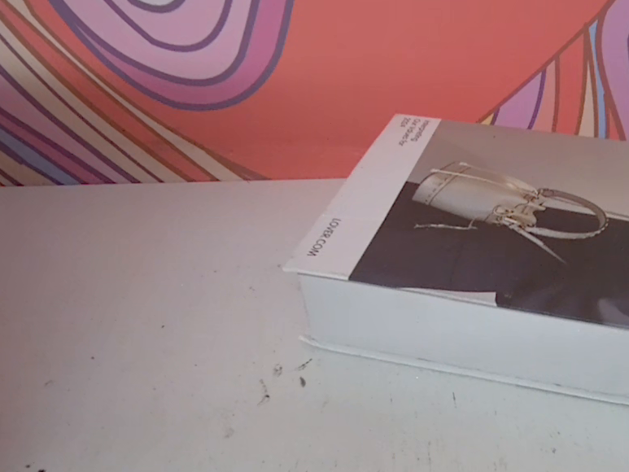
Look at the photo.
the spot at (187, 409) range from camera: 25.8 centimeters
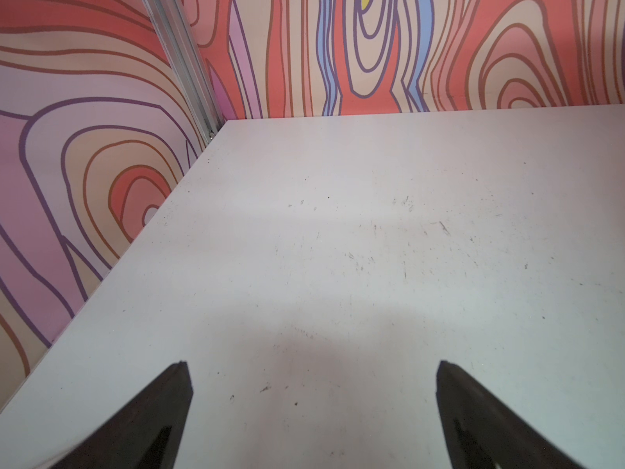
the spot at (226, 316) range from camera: 20.5 centimeters
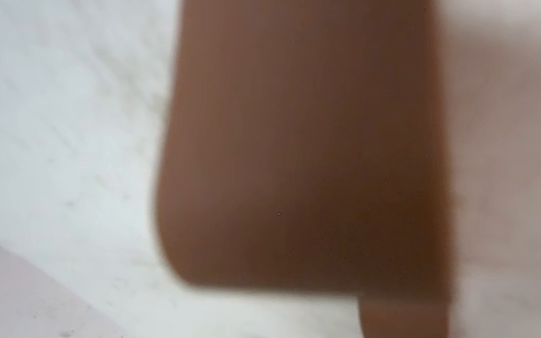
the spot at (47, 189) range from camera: 8.3 centimeters
